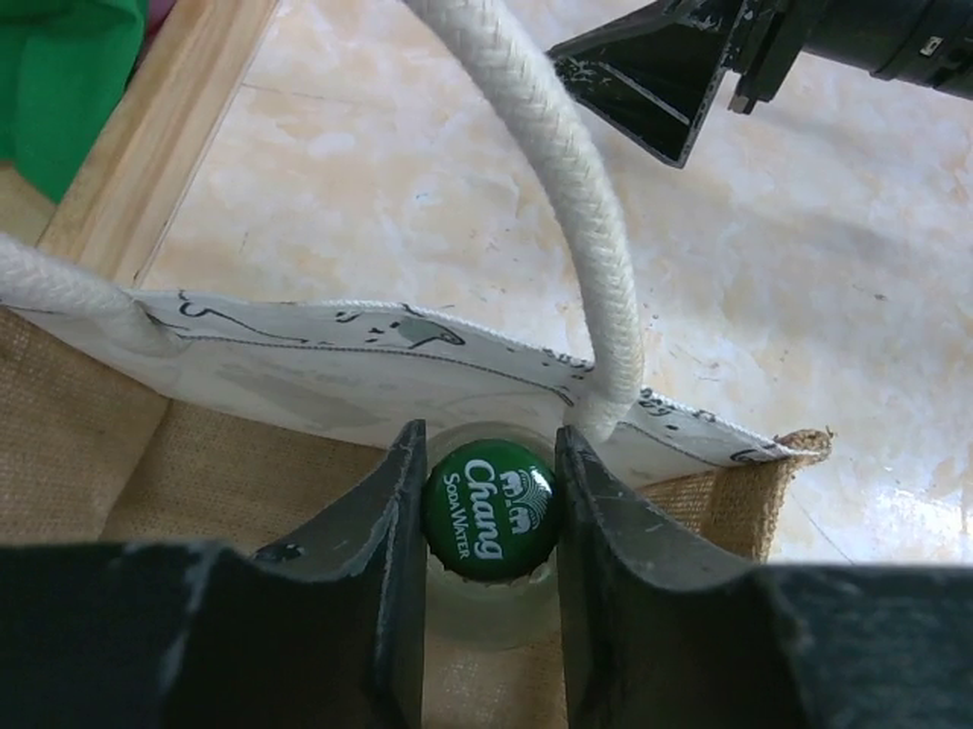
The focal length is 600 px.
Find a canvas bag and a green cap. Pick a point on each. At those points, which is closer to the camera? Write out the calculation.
Canvas bag: pixel (110, 454), depth ≈ 21.3 cm
Green cap: pixel (491, 509), depth ≈ 9.3 cm
Compare the depths: 9.3 < 21.3
Answer: green cap
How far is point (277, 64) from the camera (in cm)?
32.9
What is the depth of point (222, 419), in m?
0.268
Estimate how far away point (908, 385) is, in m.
0.327
